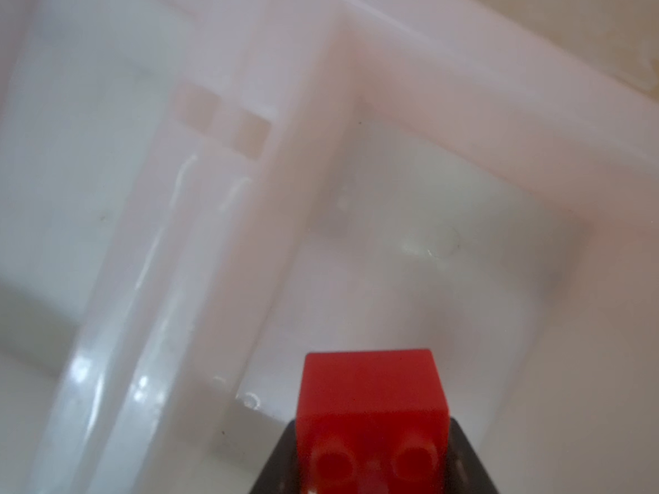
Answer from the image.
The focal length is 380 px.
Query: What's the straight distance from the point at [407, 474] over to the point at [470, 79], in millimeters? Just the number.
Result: 71
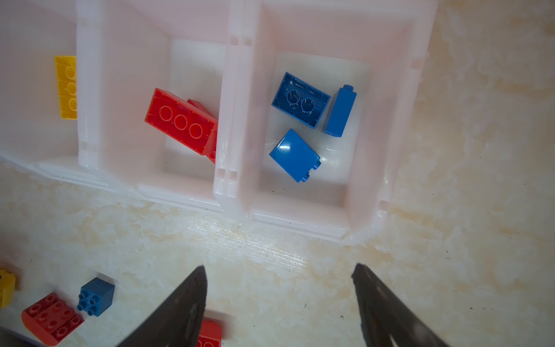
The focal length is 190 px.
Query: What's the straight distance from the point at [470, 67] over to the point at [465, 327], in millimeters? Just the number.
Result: 264
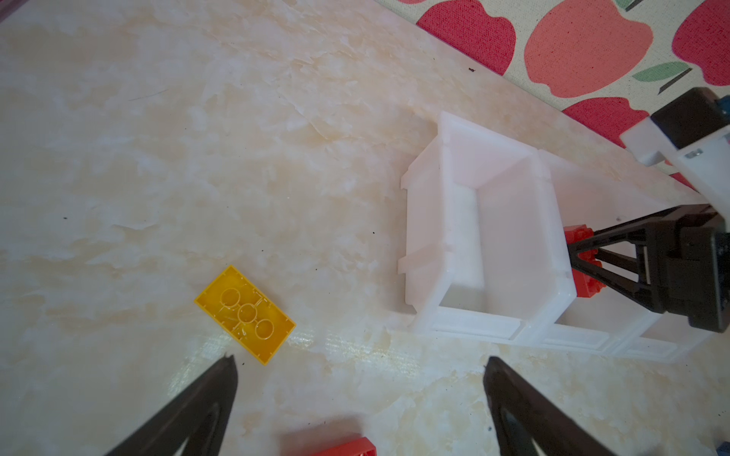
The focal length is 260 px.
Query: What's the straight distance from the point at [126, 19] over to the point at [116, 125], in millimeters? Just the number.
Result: 114
